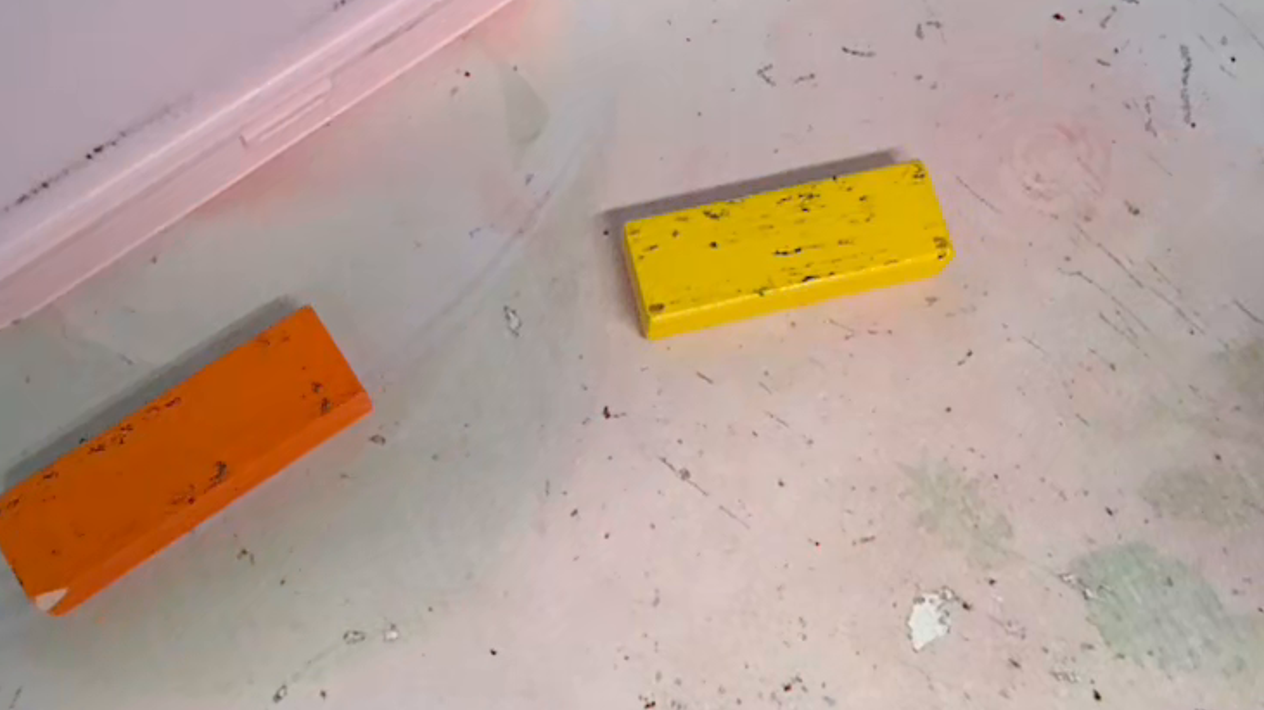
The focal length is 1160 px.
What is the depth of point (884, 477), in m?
0.317
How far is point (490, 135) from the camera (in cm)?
33.7
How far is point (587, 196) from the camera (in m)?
0.334
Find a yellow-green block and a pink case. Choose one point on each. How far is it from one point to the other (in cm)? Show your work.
Yellow-green block: at (744, 258), depth ≈ 31.9 cm
Pink case: at (109, 49), depth ≈ 30.2 cm
Offset in the image plane ≈ 17.3 cm
Depth offset = 31.9 - 30.2 = 1.7 cm
Distance = sqrt(offset in the image plane^2 + depth offset^2) = sqrt(17.3^2 + 1.7^2) = 17.4 cm
